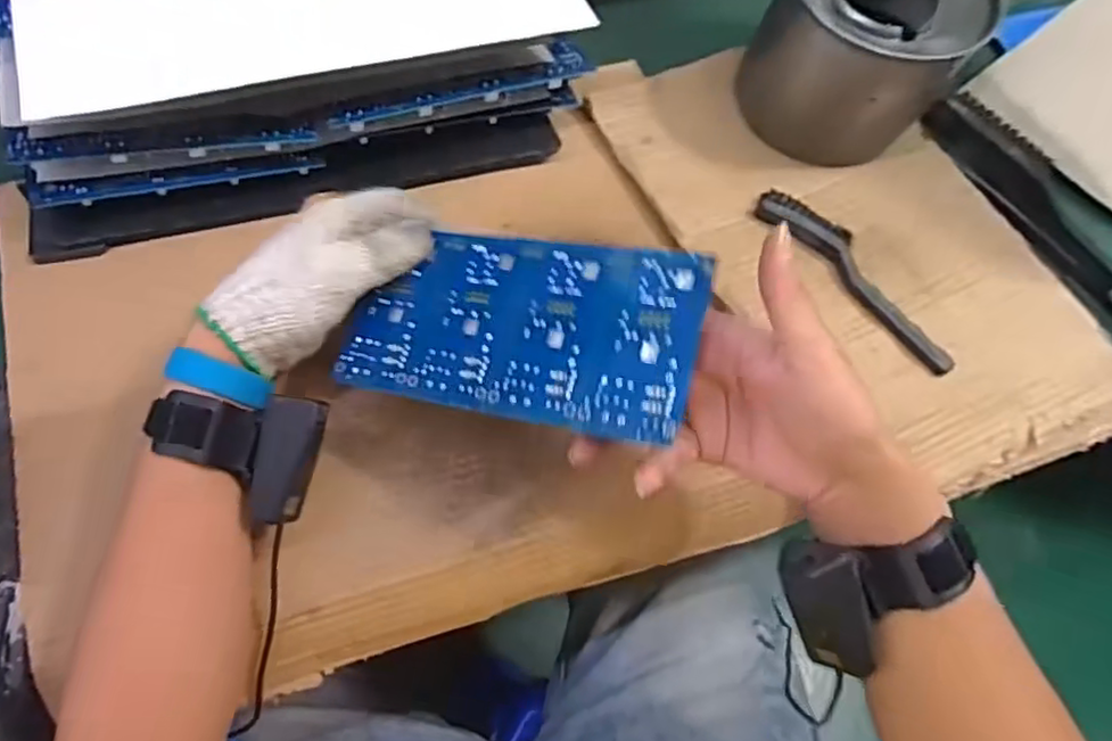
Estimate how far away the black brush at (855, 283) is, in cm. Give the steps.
Edge pixels: (762, 193), (954, 364)
Real span parallel to the image plane ≈ 18.3 cm
Span in pixels = √((954 - 762)² + (364 - 193)²) = 257 px
Focal length ≈ 720 px
Depth = focal length × real span / span in pixels = 720 × 18.3 / 257 = 51.3 cm
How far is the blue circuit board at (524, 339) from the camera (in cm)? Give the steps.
Edge pixels: (355, 306), (692, 378)
Real span parallel to the image plane ≈ 18.6 cm
Span in pixels = √((692 - 355)² + (378 - 306)²) = 345 px
Depth = focal length × real span / span in pixels = 720 × 18.6 / 345 = 38.8 cm
